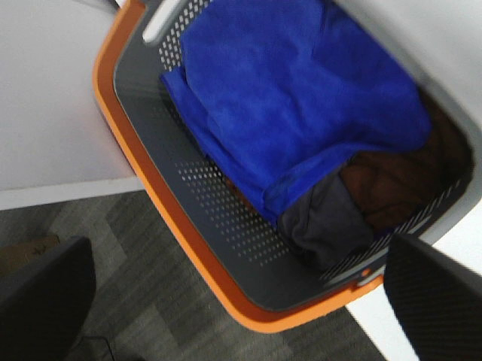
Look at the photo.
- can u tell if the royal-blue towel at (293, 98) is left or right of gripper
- The royal-blue towel at (293, 98)? right.
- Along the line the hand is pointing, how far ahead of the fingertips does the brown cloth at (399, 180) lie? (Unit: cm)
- Something like 24 centimetres.
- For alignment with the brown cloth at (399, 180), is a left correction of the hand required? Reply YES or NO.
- NO
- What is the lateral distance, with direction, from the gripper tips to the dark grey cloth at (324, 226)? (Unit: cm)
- It's 9 centimetres to the right.
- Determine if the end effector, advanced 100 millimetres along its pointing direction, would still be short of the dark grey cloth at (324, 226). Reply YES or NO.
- YES
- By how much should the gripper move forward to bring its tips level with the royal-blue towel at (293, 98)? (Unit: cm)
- Around 30 centimetres to go.
